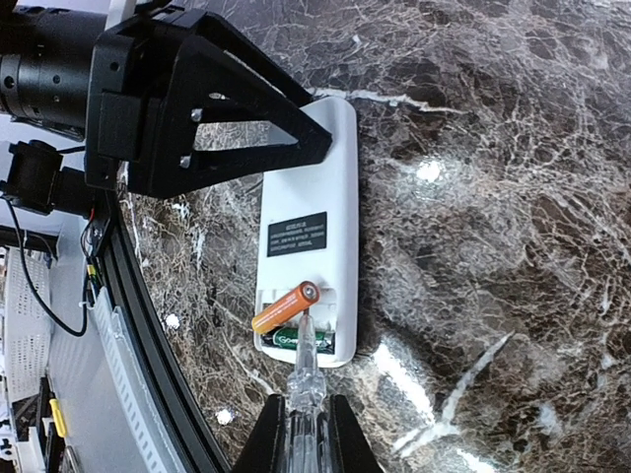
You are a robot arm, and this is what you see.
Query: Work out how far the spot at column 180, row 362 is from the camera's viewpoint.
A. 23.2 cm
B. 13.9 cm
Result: A
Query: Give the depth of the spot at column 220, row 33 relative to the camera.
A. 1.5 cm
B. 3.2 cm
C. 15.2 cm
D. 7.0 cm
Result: C
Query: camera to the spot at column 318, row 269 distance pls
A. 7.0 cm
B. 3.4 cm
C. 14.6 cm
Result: C
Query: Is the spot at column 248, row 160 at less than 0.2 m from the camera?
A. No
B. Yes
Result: B
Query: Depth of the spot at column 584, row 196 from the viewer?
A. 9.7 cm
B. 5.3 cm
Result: A
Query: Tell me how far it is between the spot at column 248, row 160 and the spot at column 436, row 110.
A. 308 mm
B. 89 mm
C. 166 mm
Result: B
